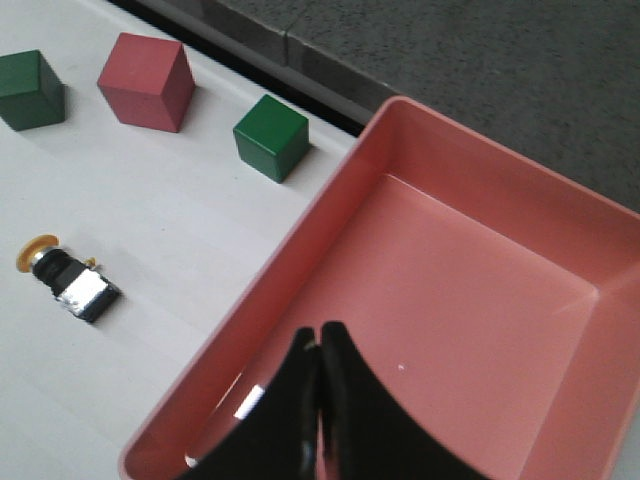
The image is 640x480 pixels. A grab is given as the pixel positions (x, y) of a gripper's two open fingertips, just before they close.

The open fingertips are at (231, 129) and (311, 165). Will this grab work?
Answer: Yes

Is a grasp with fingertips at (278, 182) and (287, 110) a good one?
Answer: No

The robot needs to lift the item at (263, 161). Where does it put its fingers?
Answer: [[237, 119], [312, 166]]

